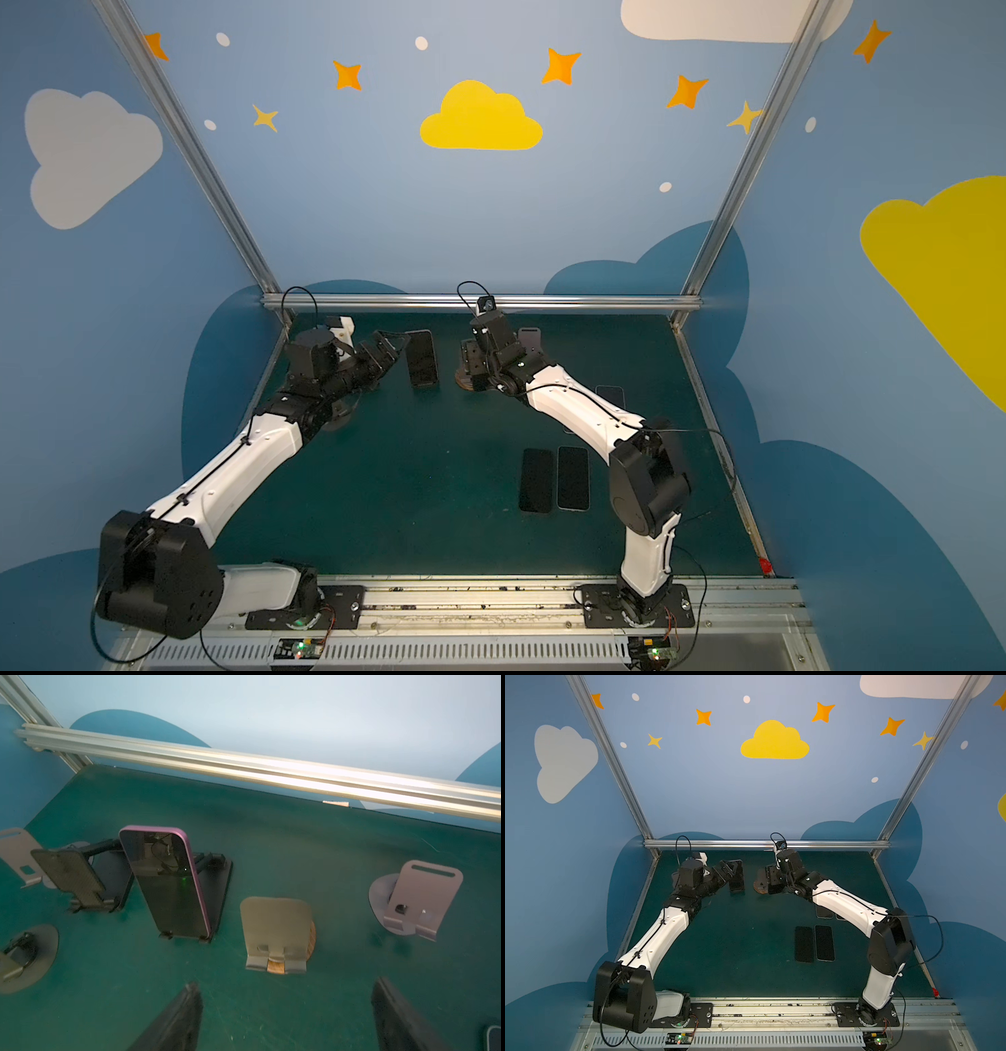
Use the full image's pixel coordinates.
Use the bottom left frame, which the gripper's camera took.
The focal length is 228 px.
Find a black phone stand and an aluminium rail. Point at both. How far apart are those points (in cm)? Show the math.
Black phone stand: pixel (222, 886), depth ≈ 34.8 cm
Aluminium rail: pixel (306, 777), depth ≈ 34.7 cm
Offset across the image ≈ 20.0 cm
Depth offset = 34.8 − 34.7 = 0.1 cm
Straight-line distance = √(offset across the image² + depth offset²) = √(20.0² + 0.1²) = 20.0 cm
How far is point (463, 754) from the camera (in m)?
0.308
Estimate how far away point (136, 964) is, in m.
0.308
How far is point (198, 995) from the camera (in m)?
0.097
